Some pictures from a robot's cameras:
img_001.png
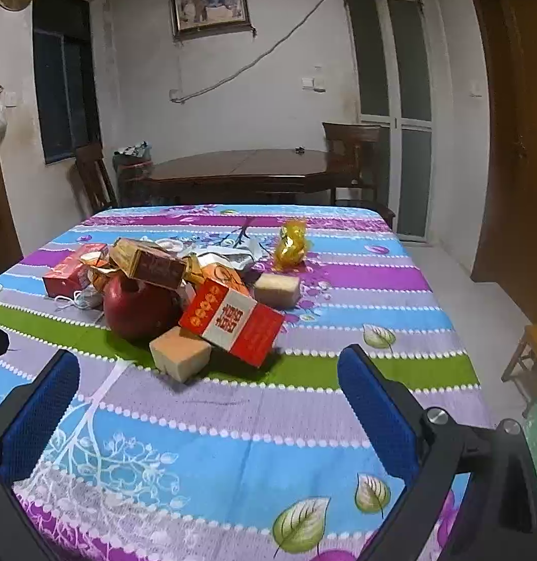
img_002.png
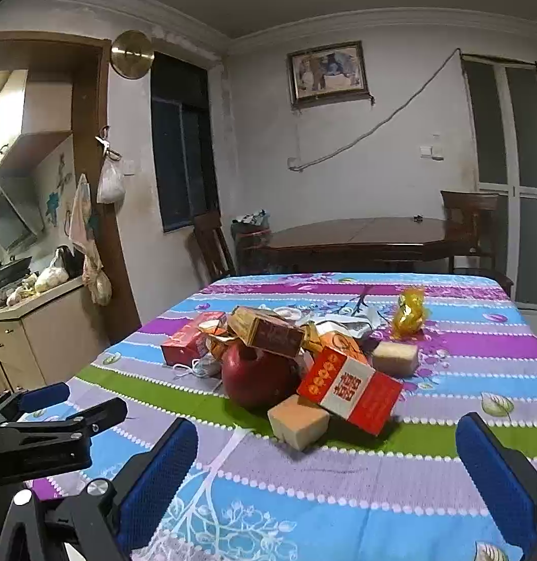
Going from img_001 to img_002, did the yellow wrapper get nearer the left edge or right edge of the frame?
right edge
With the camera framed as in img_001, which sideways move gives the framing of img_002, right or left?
left
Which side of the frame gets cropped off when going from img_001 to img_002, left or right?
right
